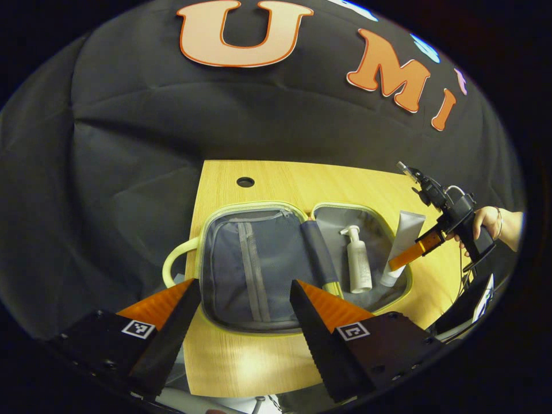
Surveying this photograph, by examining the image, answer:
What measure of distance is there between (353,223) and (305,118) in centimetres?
38.4

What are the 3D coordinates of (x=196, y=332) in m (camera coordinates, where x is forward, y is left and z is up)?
(0.230, 0.128, -0.254)

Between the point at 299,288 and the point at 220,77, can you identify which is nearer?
the point at 299,288

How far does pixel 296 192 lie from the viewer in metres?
0.60

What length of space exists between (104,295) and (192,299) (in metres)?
0.78

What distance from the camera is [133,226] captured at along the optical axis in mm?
572

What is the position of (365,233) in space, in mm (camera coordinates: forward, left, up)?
(472, -254, -80)

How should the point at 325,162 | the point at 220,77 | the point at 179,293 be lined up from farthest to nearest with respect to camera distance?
the point at 325,162 → the point at 220,77 → the point at 179,293

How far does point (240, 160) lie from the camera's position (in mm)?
688

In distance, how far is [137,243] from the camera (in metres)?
0.62

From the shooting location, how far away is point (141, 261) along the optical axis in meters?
0.68

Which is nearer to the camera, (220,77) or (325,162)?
(220,77)

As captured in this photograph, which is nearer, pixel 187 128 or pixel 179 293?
pixel 179 293

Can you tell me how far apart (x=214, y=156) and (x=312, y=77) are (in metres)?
0.45

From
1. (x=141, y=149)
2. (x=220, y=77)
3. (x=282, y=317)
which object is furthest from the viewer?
(x=141, y=149)

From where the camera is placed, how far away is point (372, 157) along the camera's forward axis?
71.2cm

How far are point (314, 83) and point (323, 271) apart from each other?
53.0 centimetres

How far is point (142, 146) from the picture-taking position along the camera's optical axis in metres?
0.46

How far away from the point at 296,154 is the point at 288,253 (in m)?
0.44

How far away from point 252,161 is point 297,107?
30.9 cm

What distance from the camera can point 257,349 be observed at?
0.23 metres

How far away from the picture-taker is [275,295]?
11.51 inches

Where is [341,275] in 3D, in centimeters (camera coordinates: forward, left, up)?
(38.2, -15.7, -17.6)
